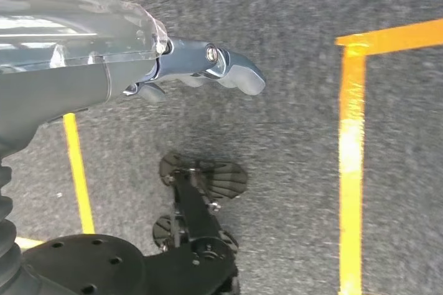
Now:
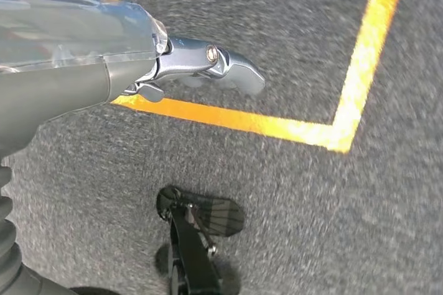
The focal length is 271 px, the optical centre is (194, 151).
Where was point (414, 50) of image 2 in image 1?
out of view
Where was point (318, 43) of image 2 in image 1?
out of view
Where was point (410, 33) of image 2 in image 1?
out of view
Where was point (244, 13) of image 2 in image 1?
out of view
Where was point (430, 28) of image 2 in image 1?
out of view
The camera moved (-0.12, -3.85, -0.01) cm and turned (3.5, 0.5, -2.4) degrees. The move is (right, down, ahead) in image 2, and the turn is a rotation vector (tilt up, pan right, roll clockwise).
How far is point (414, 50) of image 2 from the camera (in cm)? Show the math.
Same point in image 1: out of view, so can't triangulate
Estimated depth ~ 41.2 cm
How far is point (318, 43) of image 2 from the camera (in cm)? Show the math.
Same point in image 1: out of view, so can't triangulate
Estimated depth ~ 45.7 cm
